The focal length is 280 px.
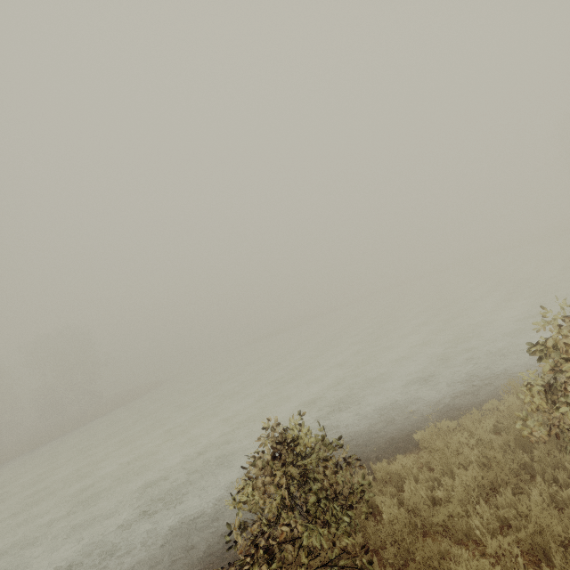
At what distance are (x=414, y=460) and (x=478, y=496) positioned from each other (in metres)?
1.71

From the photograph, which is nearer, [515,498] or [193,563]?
[515,498]

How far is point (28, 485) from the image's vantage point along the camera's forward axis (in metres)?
18.2

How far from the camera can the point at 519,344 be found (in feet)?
37.0

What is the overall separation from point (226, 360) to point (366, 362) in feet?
114

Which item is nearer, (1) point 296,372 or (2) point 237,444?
(2) point 237,444

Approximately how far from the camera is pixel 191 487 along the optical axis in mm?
9875

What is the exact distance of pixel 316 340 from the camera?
114 ft

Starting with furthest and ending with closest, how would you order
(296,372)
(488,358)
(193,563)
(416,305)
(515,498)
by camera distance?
1. (416,305)
2. (296,372)
3. (488,358)
4. (193,563)
5. (515,498)

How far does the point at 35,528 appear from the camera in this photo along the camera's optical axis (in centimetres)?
1154

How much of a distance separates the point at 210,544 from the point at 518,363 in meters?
10.7

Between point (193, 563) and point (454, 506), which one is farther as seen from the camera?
point (193, 563)

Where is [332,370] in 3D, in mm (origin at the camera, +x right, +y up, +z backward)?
(3096, -5526, -18516)

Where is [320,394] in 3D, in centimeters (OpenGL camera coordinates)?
(180, -559, -1460)

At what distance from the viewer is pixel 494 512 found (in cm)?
458

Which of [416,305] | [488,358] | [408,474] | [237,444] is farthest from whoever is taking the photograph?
[416,305]

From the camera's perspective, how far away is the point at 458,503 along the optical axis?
15.5 feet
